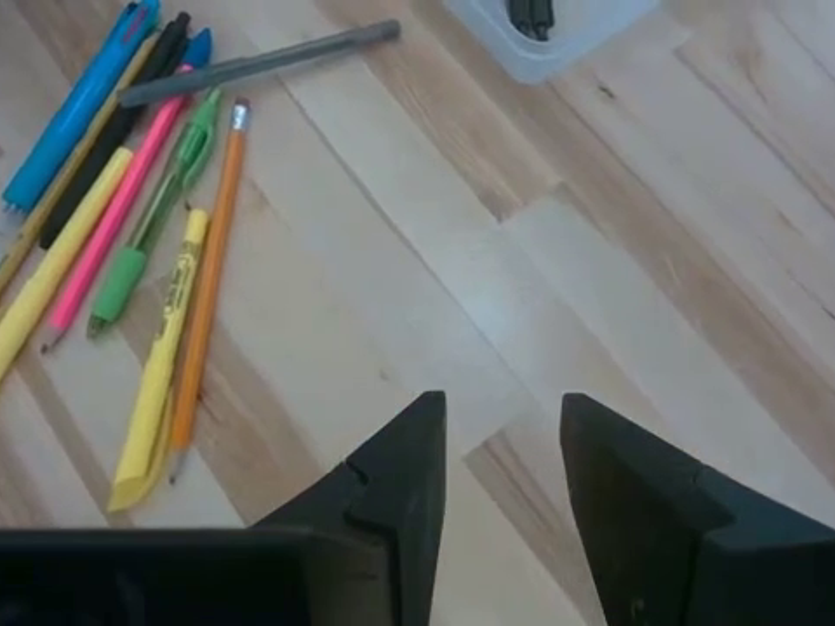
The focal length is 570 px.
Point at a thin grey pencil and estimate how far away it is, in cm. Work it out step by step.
Position in the image: (200, 79)
Endpoints: (118, 100), (398, 28)
Size in pixels = sqrt((398 - 118)^2 + (100 - 28)^2) = 289 px
Physical size ≈ 14.9 cm
Depth = focal length * physical size / size in pixels = 570 * 14.9 / 289 = 29.4 cm
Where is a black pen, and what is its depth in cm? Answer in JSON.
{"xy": [169, 46], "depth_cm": 29.5}
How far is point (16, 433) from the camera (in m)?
0.240
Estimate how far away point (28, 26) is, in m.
0.298
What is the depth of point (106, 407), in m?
0.246
